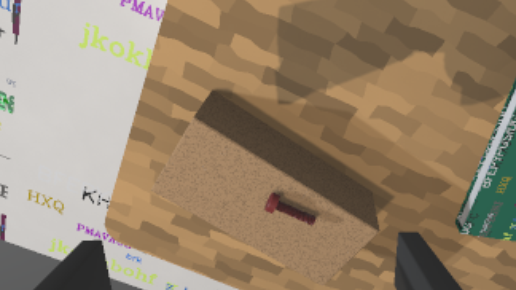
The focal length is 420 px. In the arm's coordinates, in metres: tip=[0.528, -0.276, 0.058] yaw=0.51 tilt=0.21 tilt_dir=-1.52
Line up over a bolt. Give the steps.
Bolt: at (287, 209)
Spot straight below the gripper: (288, 89)
Error right in the picture ≈ 0.003 m
Error up in the picture ≈ -0.051 m
Picture right, in the arm's axes = (cos(yaw), sin(yaw)) = (cos(0.51), sin(0.51)) = (0.873, 0.488)
Picture up, in the arm's axes = (-sin(yaw), cos(yaw)) = (-0.488, 0.873)
Move = error right · picture right + error up · picture up = 0.003 · (0.873, 0.488) + (-0.051) · (-0.488, 0.873) = (0.028, -0.043) m
Goal = tip + move = (0.528, -0.276) + (0.028, -0.043) = (0.556, -0.319) m
Length of the move = √(0.028² + (-0.043)²) = 0.051 m
Lined up already (within 0.02 m)? 0.051 ≥ 0.02, so no
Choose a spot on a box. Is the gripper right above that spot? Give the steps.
Box: at (257, 166)
Spot straight below the gripper: (288, 89)
Error right in the picture ≈ -0.014 m
Error up in the picture ≈ -0.028 m
Picture right, in the arm's axes = (cos(yaw), sin(yaw)) = (cos(0.51), sin(0.51)) = (0.873, 0.488)
Picture up, in the arm's axes = (-sin(yaw), cos(yaw)) = (-0.488, 0.873)
Move = error right · picture right + error up · picture up = -0.014 · (0.873, 0.488) + (-0.028) · (-0.488, 0.873) = (0.001, -0.031) m
Goal = tip + move = (0.528, -0.276) + (0.001, -0.031) = (0.529, -0.307) m
Length of the move = √(0.001² + (-0.031)²) = 0.031 m
Lined up (within 0.02 m)? 0.031 ≥ 0.02, so no
